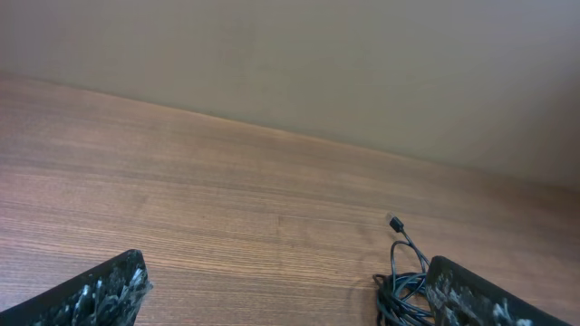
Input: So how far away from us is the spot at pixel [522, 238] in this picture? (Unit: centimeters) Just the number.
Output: 51.0
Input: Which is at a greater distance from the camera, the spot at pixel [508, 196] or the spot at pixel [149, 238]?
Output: spot at pixel [508, 196]
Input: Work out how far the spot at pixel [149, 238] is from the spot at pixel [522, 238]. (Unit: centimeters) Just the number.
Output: 59.4
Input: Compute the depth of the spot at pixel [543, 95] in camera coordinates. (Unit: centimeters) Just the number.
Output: 66.7
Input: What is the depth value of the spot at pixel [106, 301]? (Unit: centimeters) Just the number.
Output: 7.6
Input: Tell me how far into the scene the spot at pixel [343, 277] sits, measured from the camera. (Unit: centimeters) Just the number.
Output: 32.7
